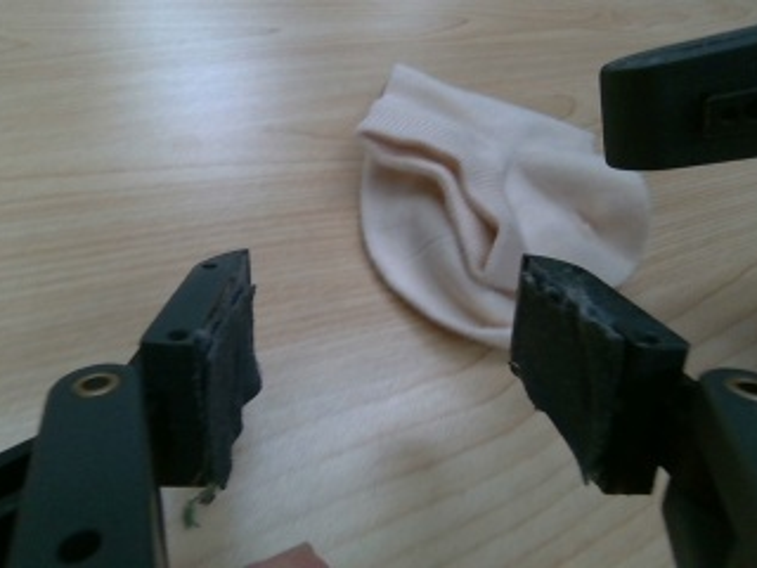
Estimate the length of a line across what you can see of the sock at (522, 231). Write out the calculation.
Physical size: about 8.9 cm
Endpoints: (363, 174), (630, 271)
Apparent size = sqrt((630 - 363)^2 + (271 - 174)^2) = 284 px
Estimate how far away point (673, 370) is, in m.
0.068
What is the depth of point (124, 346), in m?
0.120
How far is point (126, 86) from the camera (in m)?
0.171
